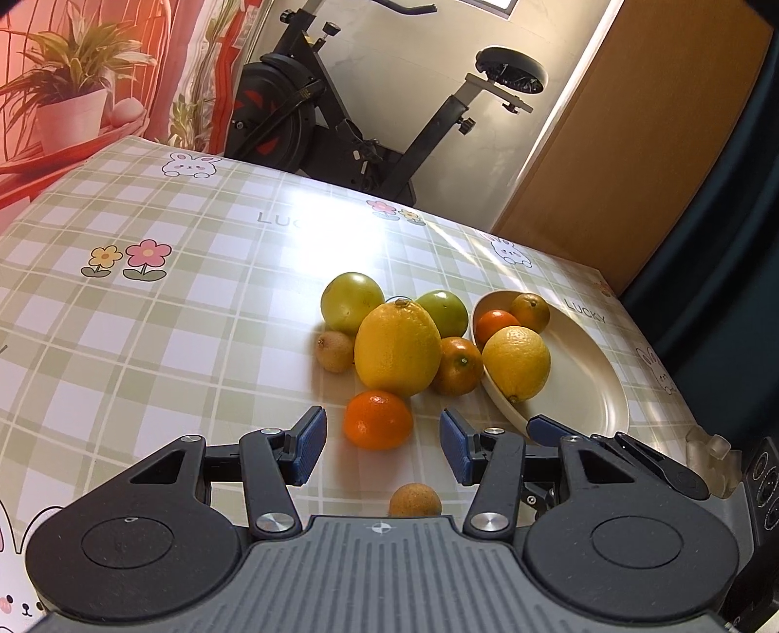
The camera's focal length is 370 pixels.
I'd like to know the distance between the yellow fruit seen at (398,341) and the green fruit seen at (350,295). (Unit: centimetres) Leave out the unit. 5.4
dist the tangerine seen at (377,420) to the tan plate seen at (583,394)? (Unit: centimetres) Leave out the unit. 23.9
Is the green fruit seen at (350,295) nearer to the camera than the tan plate, or the other way round? green fruit
